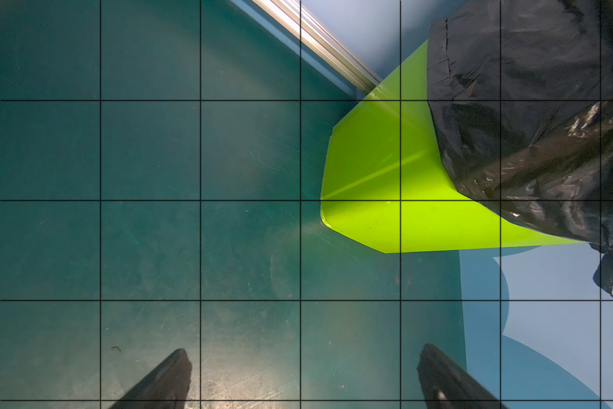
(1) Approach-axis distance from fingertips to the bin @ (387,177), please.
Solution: around 24.0 centimetres
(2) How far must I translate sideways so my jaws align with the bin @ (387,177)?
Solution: 11.9 centimetres right
